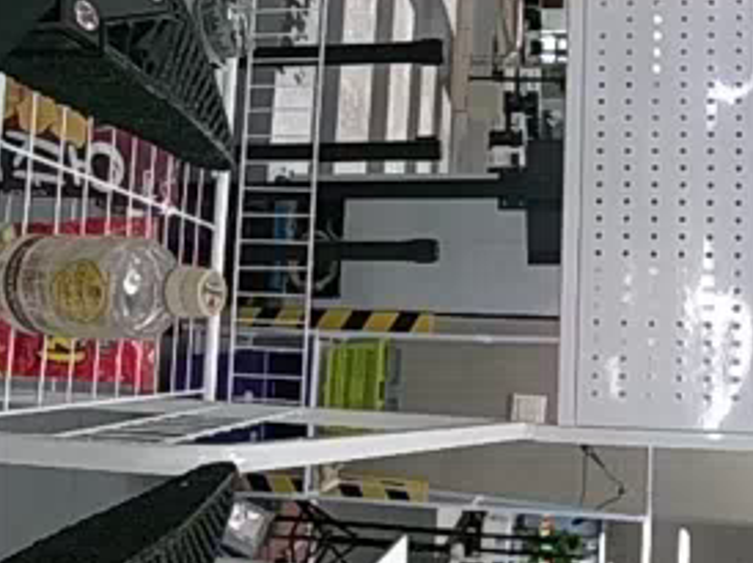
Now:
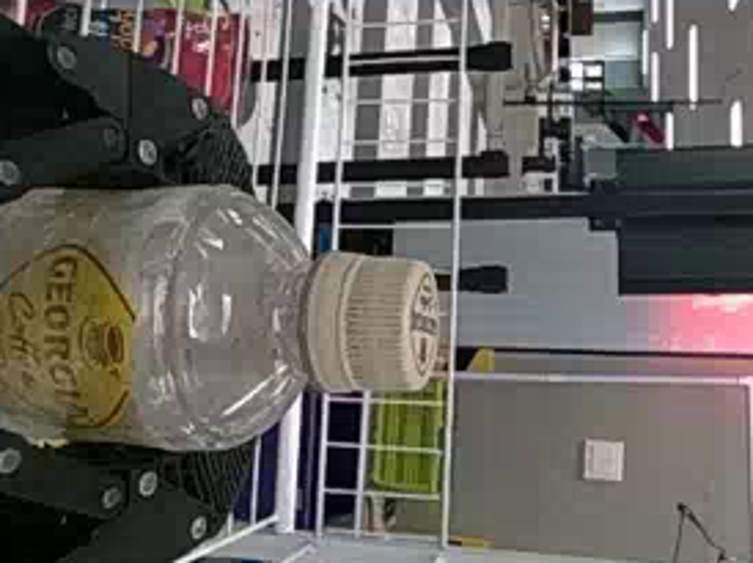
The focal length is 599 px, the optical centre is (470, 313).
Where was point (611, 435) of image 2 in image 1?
[536, 389]
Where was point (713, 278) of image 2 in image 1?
hidden
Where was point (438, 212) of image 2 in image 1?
[380, 191]
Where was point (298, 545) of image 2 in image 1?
[216, 406]
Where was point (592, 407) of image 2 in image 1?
[520, 365]
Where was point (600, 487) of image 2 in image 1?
hidden
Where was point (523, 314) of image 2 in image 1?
[455, 282]
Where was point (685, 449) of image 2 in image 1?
hidden
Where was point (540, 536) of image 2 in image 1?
[473, 478]
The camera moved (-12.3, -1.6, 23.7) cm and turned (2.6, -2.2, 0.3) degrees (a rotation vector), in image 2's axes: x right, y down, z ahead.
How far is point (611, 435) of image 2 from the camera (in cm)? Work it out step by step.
Match in image 1: (536, 389)
Lens distortion: small
Without the rotation = (536, 389) rotated by (-2.6, 2.2, -0.3) degrees = (560, 417)
Disparity in x = 560 − 611 = -51 px
Pixels from centre = 560 − 470 = 90 px
Depth = (focal length × move right − pixels from centre × move ahead) ÷ disparity = (599 × (-12.3) − 90 × 23.7) ÷ (-51) = (-7367.7 − 2133) ÷ (-51) = -9500.7 ÷ (-51) = 186.3 cm
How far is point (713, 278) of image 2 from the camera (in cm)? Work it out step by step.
Match in image 1: hidden, so can't triangulate
Estimated depth ≈ 130.3 cm
